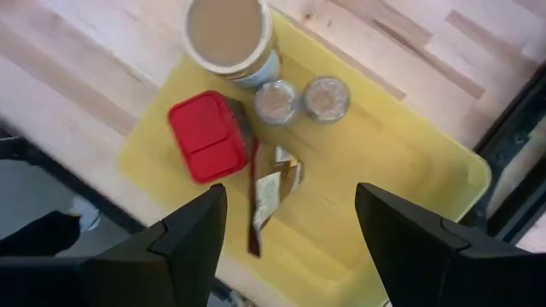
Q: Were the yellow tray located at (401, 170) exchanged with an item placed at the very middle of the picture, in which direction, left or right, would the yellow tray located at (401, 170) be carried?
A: left
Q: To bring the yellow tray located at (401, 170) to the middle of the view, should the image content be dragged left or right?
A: left
